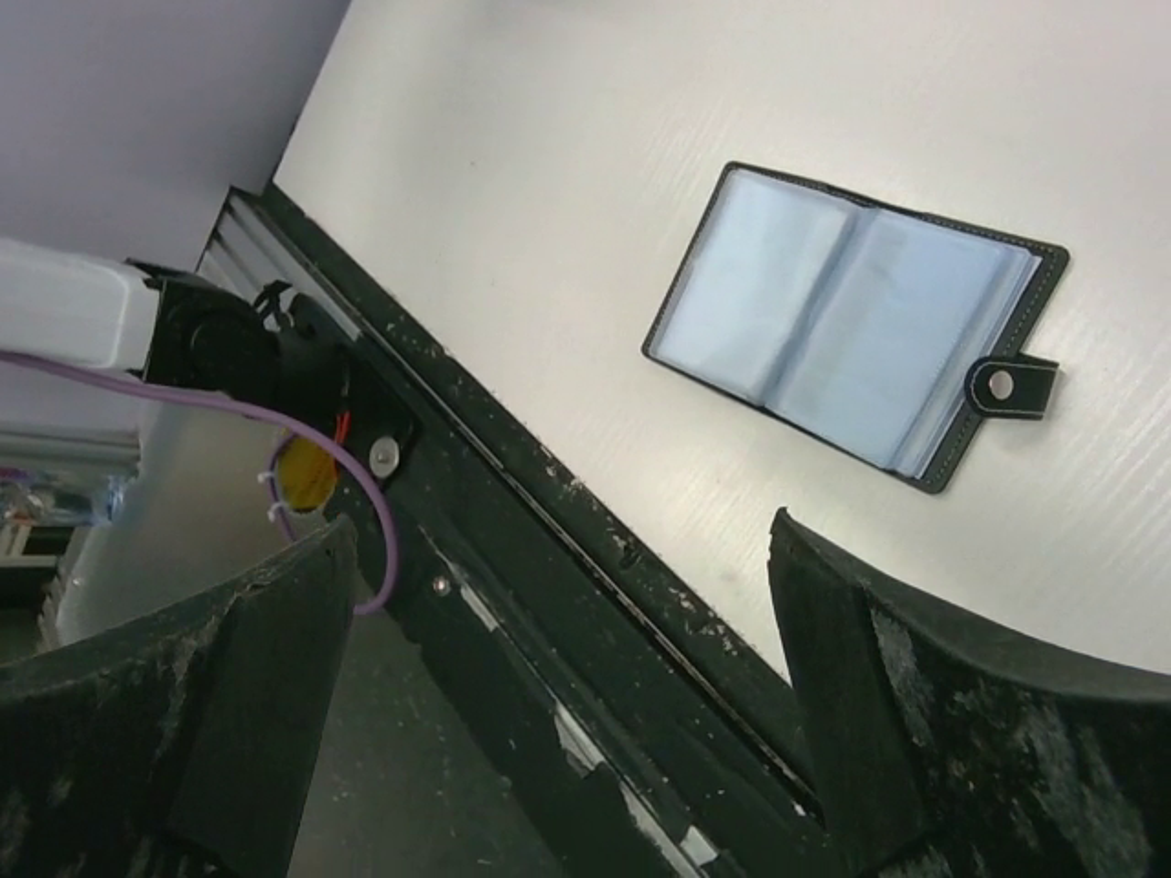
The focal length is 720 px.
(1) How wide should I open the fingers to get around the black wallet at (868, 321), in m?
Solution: 0.100 metres
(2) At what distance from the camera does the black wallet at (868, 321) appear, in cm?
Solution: 29.7 centimetres
